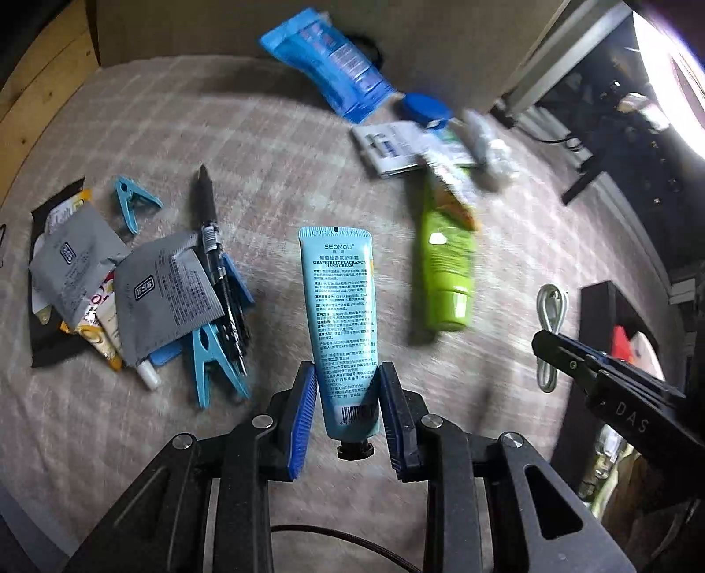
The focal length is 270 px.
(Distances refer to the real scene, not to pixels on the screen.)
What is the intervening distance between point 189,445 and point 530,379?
0.226 meters

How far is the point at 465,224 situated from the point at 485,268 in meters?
0.040

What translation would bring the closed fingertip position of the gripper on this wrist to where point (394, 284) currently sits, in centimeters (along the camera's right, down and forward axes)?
(3.1, -4.2, 4.1)

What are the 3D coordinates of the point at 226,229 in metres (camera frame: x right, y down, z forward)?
(-0.079, -0.044, 0.162)

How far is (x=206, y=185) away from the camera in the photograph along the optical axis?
0.519 feet

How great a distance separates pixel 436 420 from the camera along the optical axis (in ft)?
0.247

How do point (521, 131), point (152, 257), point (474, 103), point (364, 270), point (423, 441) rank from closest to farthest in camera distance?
1. point (423, 441)
2. point (364, 270)
3. point (152, 257)
4. point (474, 103)
5. point (521, 131)

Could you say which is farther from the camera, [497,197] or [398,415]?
[497,197]

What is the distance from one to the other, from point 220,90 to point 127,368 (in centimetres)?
25.6

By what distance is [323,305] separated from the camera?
0.350ft

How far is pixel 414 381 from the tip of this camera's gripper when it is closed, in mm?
54

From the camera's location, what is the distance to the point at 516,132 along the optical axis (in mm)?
254

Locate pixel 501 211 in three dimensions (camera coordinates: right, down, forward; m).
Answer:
(0.139, -0.076, 0.207)

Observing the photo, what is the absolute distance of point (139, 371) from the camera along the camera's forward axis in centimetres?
12.3

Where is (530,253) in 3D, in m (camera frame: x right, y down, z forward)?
(0.167, -0.039, 0.204)

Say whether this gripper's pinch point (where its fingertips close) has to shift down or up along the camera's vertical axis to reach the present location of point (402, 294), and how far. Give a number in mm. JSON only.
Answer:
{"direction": "up", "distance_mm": 36}

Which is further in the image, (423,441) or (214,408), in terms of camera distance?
(214,408)

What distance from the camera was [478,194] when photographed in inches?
8.12

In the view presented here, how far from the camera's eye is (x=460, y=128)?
0.732 ft

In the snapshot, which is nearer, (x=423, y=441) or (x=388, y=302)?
(x=423, y=441)

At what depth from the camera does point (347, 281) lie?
0.109m

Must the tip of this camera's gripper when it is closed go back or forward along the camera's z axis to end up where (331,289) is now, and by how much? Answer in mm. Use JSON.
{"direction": "back", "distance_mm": 23}

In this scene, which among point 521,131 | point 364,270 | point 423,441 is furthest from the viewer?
point 521,131

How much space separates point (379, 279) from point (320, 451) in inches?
4.40

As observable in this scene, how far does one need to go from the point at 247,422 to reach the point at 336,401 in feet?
0.138

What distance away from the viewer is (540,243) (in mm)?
210

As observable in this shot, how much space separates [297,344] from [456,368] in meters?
0.105
